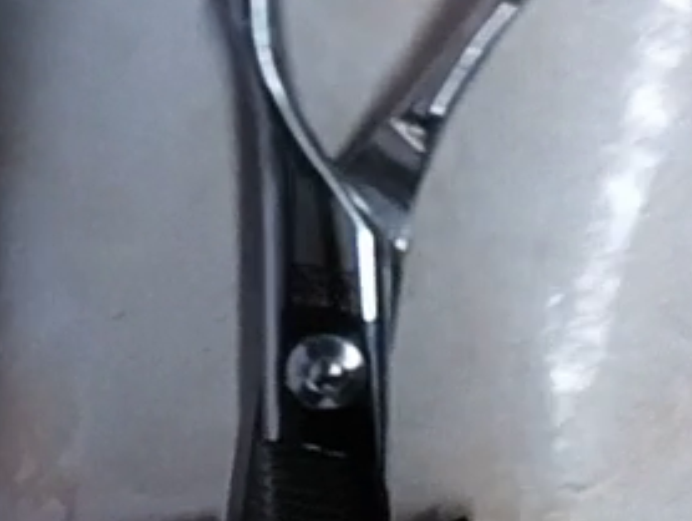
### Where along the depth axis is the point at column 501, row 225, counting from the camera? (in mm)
91 mm

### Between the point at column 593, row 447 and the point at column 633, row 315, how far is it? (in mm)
17 mm

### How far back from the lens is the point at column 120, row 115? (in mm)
86 mm

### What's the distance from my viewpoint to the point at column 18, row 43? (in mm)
83 mm

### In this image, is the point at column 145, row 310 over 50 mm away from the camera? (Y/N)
Y

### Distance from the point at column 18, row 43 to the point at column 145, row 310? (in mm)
31 mm

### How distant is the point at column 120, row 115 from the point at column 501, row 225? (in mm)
41 mm

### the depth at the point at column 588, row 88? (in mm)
87 mm

